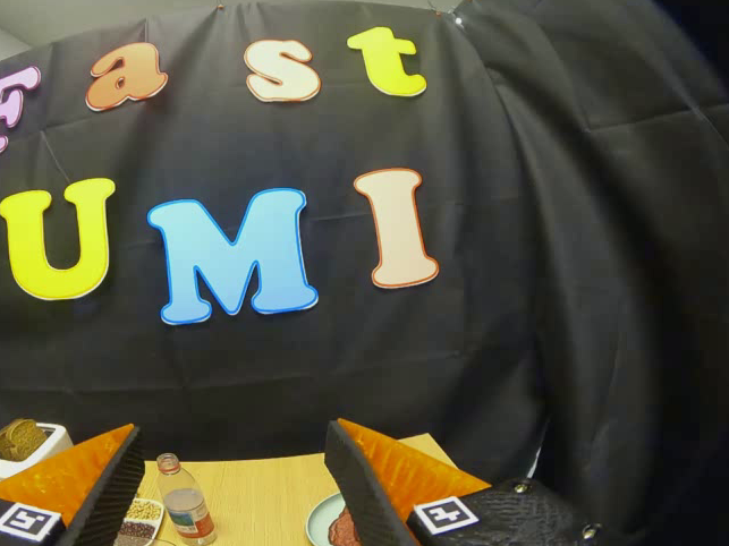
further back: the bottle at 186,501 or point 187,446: Point 187,446
